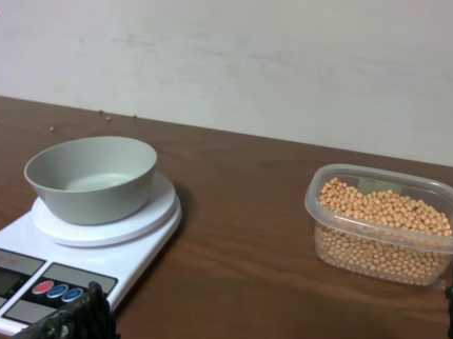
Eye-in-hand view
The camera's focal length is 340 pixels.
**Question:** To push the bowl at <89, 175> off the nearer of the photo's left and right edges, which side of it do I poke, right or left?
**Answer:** right

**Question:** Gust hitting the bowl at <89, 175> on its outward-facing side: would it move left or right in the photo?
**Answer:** right

